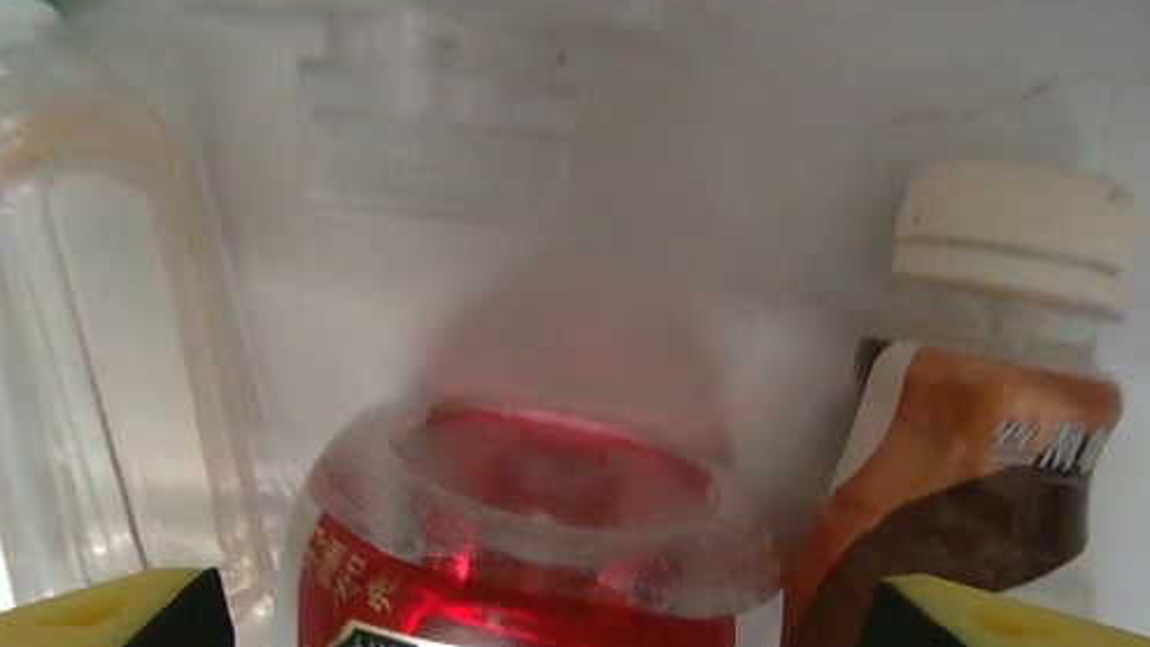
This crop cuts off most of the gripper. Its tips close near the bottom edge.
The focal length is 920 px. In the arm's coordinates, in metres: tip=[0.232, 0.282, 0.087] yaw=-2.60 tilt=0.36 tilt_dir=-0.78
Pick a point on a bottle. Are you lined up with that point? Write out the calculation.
Bottle: pixel (990, 408)
Going straight down, the gripper lands at: (558, 556)
Gap right in the image ≈ 0.057 m
Gap up in the image ≈ 0.013 m
Image right, in the arm's axes = (cos(yaw), sin(yaw)) = (cos(-2.60), sin(-2.60)) = (-0.857, -0.516)
Image up, in the arm's axes = (-sin(yaw), cos(yaw)) = (0.516, -0.857)
Move = gap right × image right + gap up × image up = 0.057 × (-0.857, -0.516) + 0.013 × (0.516, -0.857) = (-0.042, -0.041) m
Target = tip + move = (0.232, 0.282) + (-0.042, -0.041) = (0.190, 0.241) m
Distance to move = √((-0.042)² + (-0.041)²) = 0.059 m
Lined up (within 0.02 m)? 0.059 ≥ 0.02, so no
